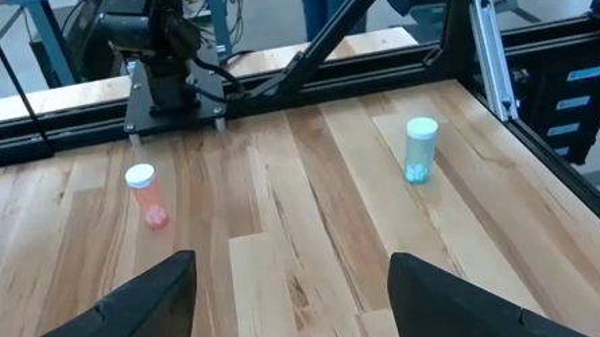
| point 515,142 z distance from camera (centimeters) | 47.2 |
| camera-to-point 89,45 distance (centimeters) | 189.9 |
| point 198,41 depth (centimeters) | 49.8 |
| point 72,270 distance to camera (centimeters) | 37.3 |
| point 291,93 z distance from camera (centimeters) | 55.1 |
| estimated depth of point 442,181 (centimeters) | 43.4 |
